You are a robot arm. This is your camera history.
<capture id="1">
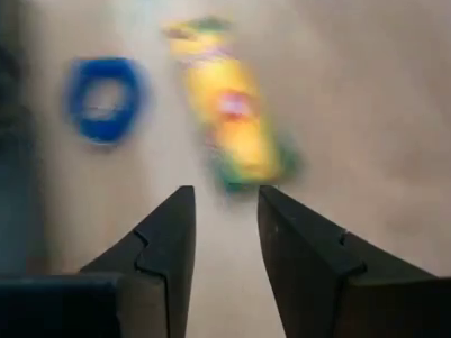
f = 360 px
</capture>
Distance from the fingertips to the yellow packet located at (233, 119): 6.2 cm.
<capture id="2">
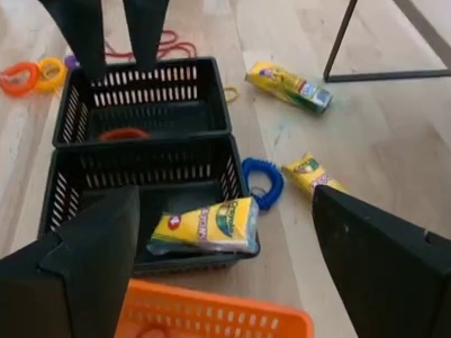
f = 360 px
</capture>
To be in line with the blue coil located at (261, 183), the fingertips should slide 5.7 cm to the right.
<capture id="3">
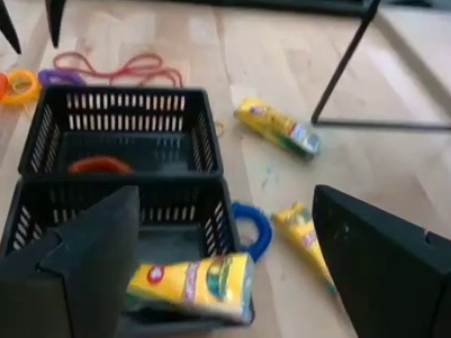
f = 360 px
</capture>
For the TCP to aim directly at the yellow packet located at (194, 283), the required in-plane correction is 0.8 cm to the left and 10.6 cm down.
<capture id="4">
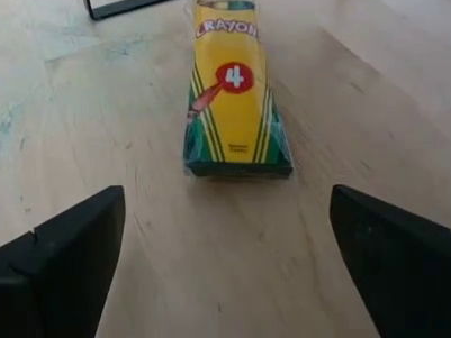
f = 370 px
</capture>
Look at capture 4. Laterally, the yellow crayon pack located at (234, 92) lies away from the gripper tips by 0.5 cm to the right.
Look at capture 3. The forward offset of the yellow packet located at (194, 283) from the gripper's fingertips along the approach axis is 8.0 cm.
